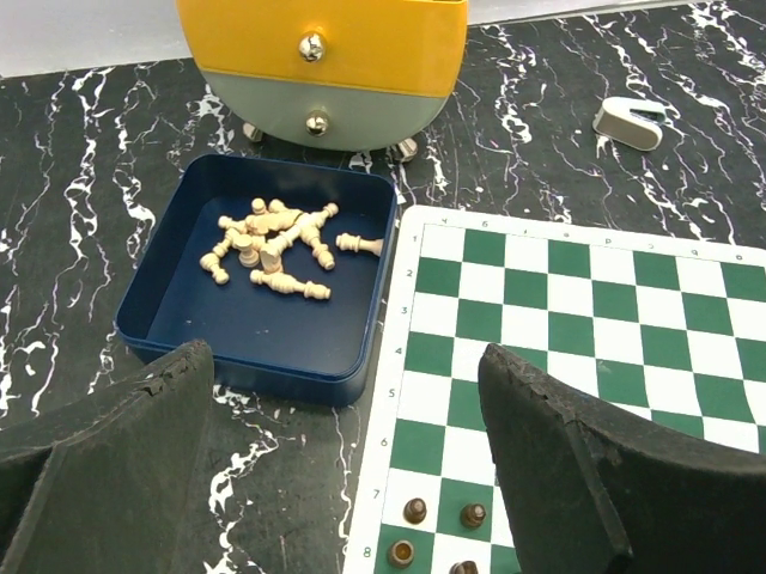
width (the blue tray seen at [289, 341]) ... 7.5 in.
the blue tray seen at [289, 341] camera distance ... 16.4 in.
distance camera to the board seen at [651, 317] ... 16.6 in.
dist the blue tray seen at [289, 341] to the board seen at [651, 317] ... 11.7 in.
